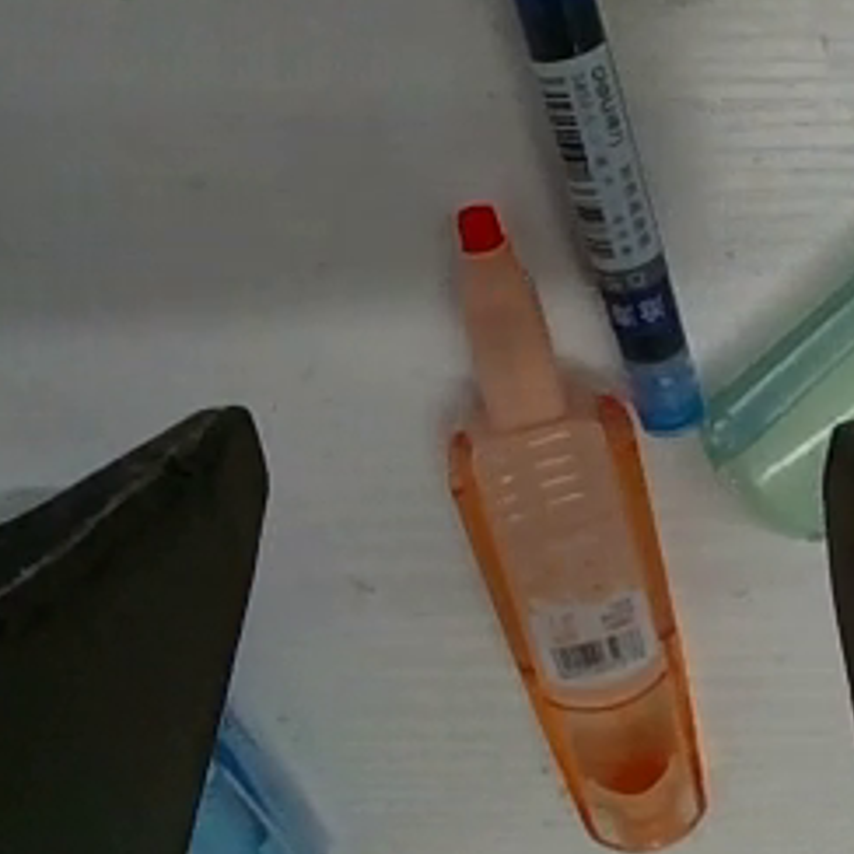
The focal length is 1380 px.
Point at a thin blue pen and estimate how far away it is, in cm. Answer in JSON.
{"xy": [656, 348], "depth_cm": 18.6}
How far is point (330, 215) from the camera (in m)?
0.181
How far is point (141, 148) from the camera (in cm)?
17.4
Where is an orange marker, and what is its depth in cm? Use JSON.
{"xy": [547, 470], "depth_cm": 18.8}
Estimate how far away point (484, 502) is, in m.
0.190
